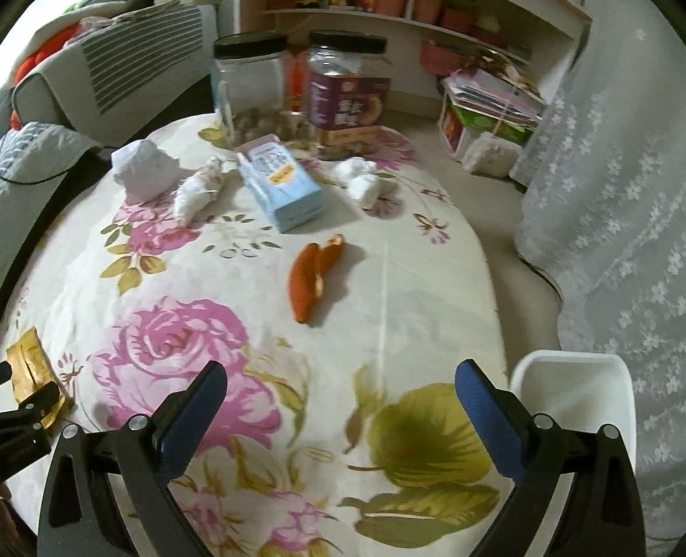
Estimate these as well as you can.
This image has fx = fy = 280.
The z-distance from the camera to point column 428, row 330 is 222 mm.
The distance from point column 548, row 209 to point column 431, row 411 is 574 mm.
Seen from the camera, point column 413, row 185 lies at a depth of 328 mm.
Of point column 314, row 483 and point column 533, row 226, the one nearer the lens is point column 314, row 483.
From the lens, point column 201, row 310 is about 214 mm away.
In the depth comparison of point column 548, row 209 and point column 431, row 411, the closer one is point column 431, row 411.
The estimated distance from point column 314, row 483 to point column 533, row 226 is 688 mm.
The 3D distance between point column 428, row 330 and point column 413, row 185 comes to 192 mm.
